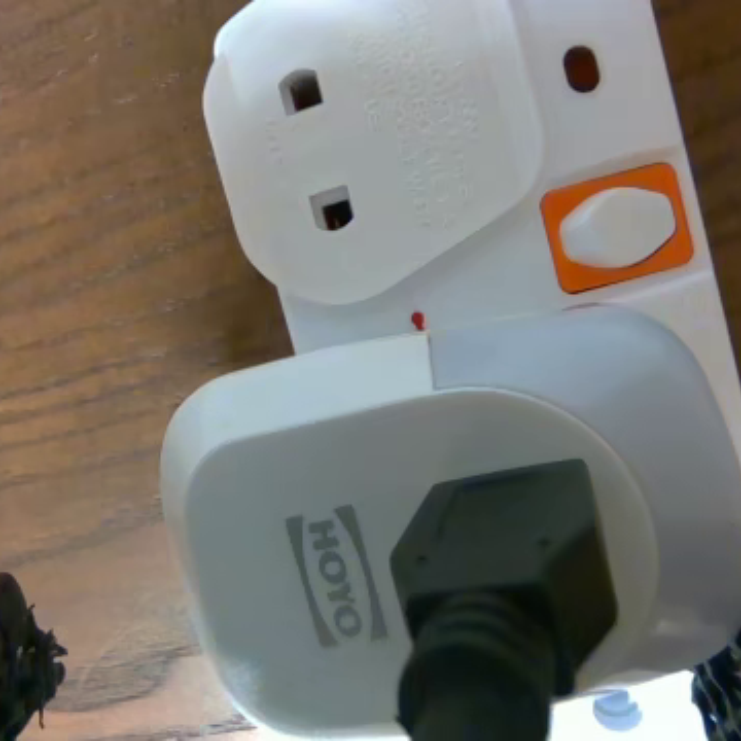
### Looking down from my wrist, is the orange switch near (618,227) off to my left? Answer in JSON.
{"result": false}

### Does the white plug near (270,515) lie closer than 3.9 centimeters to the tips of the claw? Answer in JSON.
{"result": true}

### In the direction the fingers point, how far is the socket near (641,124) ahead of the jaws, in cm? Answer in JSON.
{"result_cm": 3.3}

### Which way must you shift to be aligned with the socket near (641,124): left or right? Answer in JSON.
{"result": "right"}

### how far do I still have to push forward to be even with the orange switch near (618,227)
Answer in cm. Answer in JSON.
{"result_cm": 2.8}

